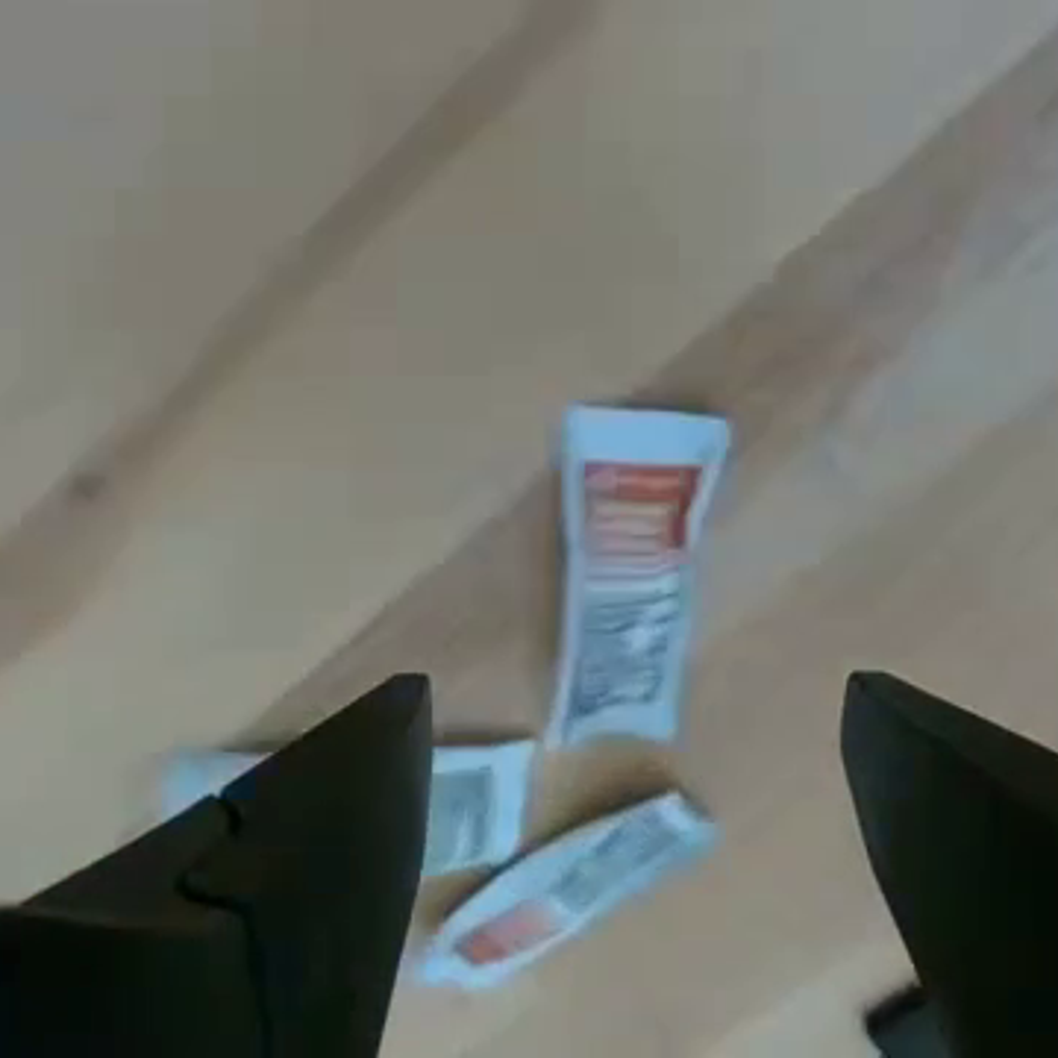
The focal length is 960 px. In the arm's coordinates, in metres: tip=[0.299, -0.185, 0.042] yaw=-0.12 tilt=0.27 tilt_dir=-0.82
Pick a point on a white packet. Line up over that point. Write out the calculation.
White packet: at (645, 456)
Where the gripper would land: (559, 541)
Offset right in the picture ~ 0.013 m
Offset up in the picture ~ 0.012 m
Picture right, in the arm's axes = (cos(yaw), sin(yaw)) = (cos(-0.12), sin(-0.12)) = (0.993, -0.120)
Picture up, in the arm's axes = (-sin(yaw), cos(yaw)) = (0.120, 0.993)
Move = offset right * picture right + offset up * picture up = 0.013 * (0.993, -0.120) + 0.012 * (0.120, 0.993) = (0.014, 0.010) m
Goal = tip + move = (0.299, -0.185) + (0.014, 0.010) = (0.313, -0.175) m
Length of the move = sqrt(0.014**2 + 0.010**2) = 0.017 m
Lined up already (within 0.02 m)? 0.017 < 0.02, so yes
